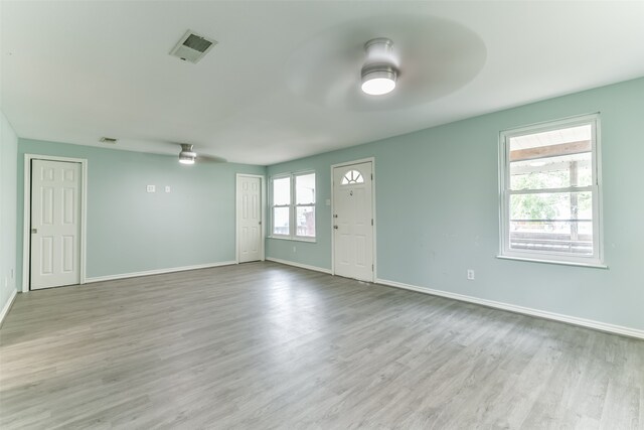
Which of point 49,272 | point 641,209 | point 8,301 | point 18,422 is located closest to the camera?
point 18,422

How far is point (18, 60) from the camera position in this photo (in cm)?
222

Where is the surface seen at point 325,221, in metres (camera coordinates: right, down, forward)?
(0.07, 0.12, 5.85)

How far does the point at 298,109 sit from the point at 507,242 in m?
2.99

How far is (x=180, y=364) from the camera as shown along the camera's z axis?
2297 millimetres

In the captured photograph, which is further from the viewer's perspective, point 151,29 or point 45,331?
point 45,331

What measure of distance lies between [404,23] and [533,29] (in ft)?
2.99

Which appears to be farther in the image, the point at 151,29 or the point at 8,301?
the point at 8,301

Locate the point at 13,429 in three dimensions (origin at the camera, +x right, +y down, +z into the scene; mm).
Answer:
(-1711, 1189, 1586)

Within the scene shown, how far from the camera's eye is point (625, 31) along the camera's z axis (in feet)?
6.48

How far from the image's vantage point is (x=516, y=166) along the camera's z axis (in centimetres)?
342

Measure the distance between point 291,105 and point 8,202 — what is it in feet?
12.9

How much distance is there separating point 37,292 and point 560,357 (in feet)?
21.8

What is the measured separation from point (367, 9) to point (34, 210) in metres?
5.69

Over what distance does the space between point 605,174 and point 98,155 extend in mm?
7139

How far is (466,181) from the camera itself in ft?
12.4

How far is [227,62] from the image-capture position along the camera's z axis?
2.30 meters

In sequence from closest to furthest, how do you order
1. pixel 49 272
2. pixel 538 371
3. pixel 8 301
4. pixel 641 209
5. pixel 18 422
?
pixel 18 422, pixel 538 371, pixel 641 209, pixel 8 301, pixel 49 272

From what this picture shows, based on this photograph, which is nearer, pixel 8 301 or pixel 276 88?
pixel 276 88

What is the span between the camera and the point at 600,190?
9.36 ft

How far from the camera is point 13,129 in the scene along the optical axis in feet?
13.0

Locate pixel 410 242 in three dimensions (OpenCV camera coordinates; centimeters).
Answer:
(135, 42, 440)

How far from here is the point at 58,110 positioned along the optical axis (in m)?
3.29
